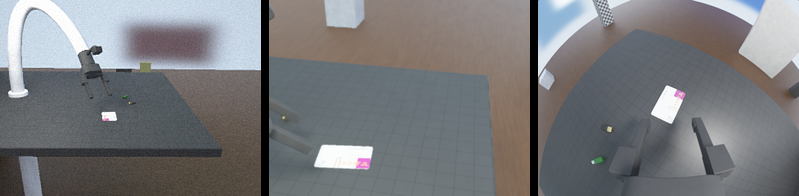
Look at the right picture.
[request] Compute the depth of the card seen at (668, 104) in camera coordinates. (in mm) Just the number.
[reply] 245
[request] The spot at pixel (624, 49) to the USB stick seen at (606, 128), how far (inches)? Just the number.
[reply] 11.5
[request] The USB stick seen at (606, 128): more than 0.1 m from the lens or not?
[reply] Yes
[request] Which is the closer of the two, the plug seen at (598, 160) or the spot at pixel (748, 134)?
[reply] plug seen at (598, 160)
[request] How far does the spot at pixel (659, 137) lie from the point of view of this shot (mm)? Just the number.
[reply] 214
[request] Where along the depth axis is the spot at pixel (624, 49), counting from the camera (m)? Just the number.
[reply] 0.335
